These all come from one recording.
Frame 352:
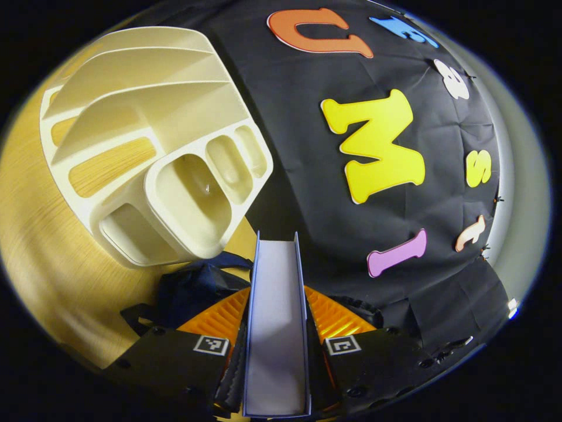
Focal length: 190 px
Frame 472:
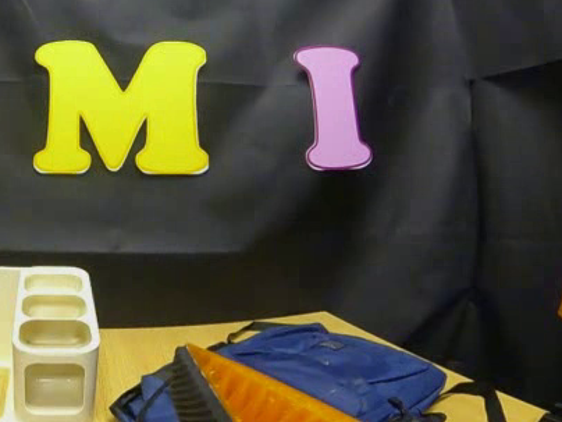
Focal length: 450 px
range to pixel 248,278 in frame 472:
906 mm
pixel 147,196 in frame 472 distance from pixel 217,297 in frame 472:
272 mm
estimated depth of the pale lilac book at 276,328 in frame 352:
91 mm
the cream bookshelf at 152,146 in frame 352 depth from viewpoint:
258 mm
